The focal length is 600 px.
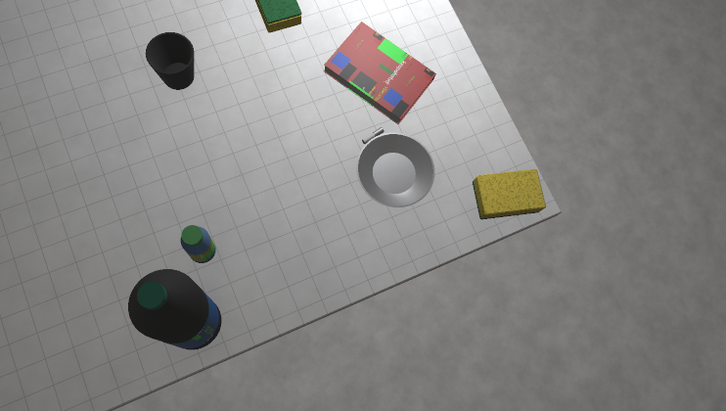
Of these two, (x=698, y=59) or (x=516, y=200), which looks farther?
(x=698, y=59)

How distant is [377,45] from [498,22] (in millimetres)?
935

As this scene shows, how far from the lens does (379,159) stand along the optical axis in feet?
3.579

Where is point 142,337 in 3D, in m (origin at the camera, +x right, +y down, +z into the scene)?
(-0.351, 0.209, 0.964)

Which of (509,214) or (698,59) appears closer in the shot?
(509,214)

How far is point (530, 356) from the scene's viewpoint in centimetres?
163.1

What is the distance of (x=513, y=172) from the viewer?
1.081 meters

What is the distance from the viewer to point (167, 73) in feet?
3.315

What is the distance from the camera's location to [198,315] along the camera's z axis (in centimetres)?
75.9

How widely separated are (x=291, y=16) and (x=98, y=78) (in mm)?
362

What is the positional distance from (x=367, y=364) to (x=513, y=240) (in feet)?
1.784

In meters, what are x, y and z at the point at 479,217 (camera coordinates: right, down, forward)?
(0.211, 0.022, 1.082)

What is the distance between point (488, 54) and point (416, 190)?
97.3cm

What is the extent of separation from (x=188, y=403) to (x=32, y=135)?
2.559 feet

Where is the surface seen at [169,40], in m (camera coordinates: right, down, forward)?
(-0.333, -0.285, 1.046)

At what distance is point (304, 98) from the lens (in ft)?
3.652

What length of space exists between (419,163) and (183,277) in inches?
19.47

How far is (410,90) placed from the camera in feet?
3.652

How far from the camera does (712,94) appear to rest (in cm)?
193.7

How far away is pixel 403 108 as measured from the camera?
1101 mm
